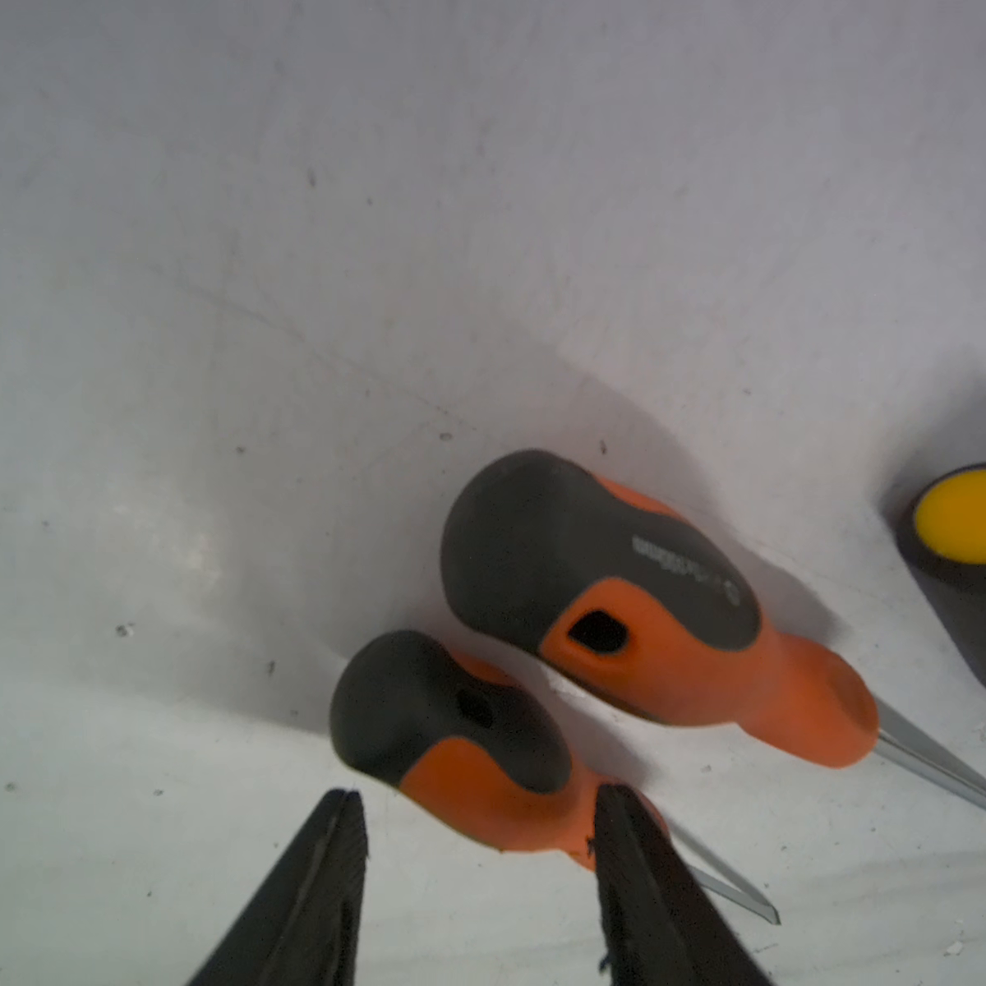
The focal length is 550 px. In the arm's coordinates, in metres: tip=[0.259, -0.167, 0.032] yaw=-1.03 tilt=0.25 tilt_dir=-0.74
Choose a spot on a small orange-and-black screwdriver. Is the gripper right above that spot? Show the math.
Small orange-and-black screwdriver: pixel (467, 753)
Spot straight below the gripper: (464, 808)
Offset right in the image ≈ -0.001 m
Offset up in the image ≈ 0.017 m
Image right, in the arm's axes = (cos(yaw), sin(yaw)) = (cos(-1.03), sin(-1.03)) = (0.515, -0.857)
Image up, in the arm's axes = (-sin(yaw), cos(yaw)) = (0.857, 0.515)
Move = offset right · image right + offset up · image up = -0.001 · (0.515, -0.857) + 0.017 · (0.857, 0.515) = (0.014, 0.010) m
Goal = tip + move = (0.259, -0.167) + (0.014, 0.010) = (0.273, -0.157) m
Distance to move = √(0.014² + 0.010²) = 0.017 m
Lined up (within 0.02 m)? 0.017 < 0.02, so yes
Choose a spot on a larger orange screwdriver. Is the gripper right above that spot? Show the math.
Larger orange screwdriver: pixel (630, 613)
Spot straight below the gripper: (464, 808)
Offset right in the image ≈ 0.020 m
Offset up in the image ≈ 0.041 m
Image right, in the arm's axes = (cos(yaw), sin(yaw)) = (cos(-1.03), sin(-1.03)) = (0.515, -0.857)
Image up, in the arm's axes = (-sin(yaw), cos(yaw)) = (0.857, 0.515)
Move = offset right · image right + offset up · image up = 0.020 · (0.515, -0.857) + 0.041 · (0.857, 0.515) = (0.045, 0.004) m
Goal = tip + move = (0.259, -0.167) + (0.045, 0.004) = (0.304, -0.163) m
Distance to move = √(0.045² + 0.004²) = 0.045 m
Lined up (within 0.02 m)? 0.045 ≥ 0.02, so no
